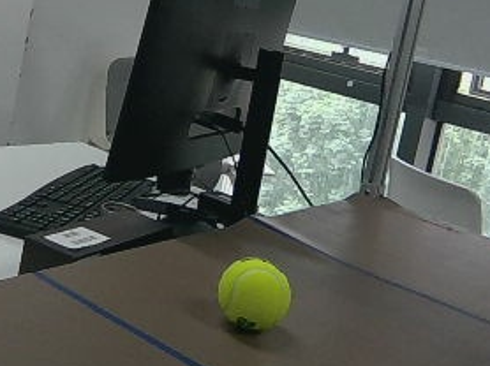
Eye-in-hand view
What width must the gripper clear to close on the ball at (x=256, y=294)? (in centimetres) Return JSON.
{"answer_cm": 6.8}
